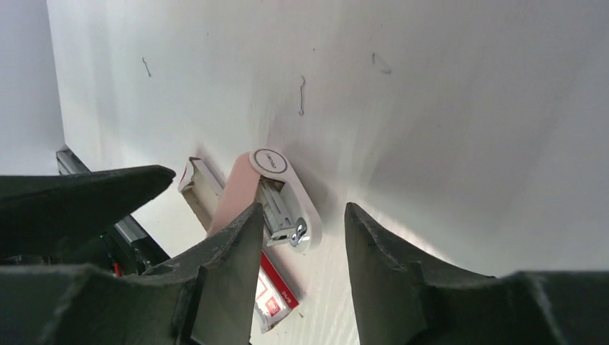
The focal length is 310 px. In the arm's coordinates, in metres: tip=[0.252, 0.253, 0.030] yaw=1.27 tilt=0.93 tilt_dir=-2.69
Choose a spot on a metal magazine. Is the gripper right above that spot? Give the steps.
Metal magazine: pixel (280, 215)
Going straight down, the gripper lands at: (337, 194)
Error right in the picture ≈ -0.018 m
Error up in the picture ≈ -0.010 m
Picture right, in the arm's axes = (cos(yaw), sin(yaw)) = (cos(1.27), sin(1.27)) = (0.296, 0.955)
Picture up, in the arm's axes = (-sin(yaw), cos(yaw)) = (-0.955, 0.296)
Move = error right × picture right + error up × picture up = -0.018 × (0.296, 0.955) + (-0.010) × (-0.955, 0.296) = (0.004, -0.020) m
Target = tip + move = (0.252, 0.253) + (0.004, -0.020) = (0.256, 0.233) m
Length of the move = √(0.004² + (-0.020)²) = 0.02040 m
Lined up (within 0.02 m)? 0.02040 ≥ 0.02, so no
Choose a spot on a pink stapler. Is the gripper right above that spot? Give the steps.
Pink stapler: pixel (267, 187)
Going straight down, the gripper lands at: (337, 194)
Error right in the picture ≈ -0.031 m
Error up in the picture ≈ 0.002 m
Picture right, in the arm's axes = (cos(yaw), sin(yaw)) = (cos(1.27), sin(1.27)) = (0.296, 0.955)
Picture up, in the arm's axes = (-sin(yaw), cos(yaw)) = (-0.955, 0.296)
Move = error right × picture right + error up × picture up = -0.031 × (0.296, 0.955) + 0.002 × (-0.955, 0.296) = (-0.011, -0.029) m
Target = tip + move = (0.252, 0.253) + (-0.011, -0.029) = (0.241, 0.224) m
Length of the move = √((-0.011)² + (-0.029)²) = 0.031 m
Lined up (within 0.02 m)? 0.031 ≥ 0.02, so no
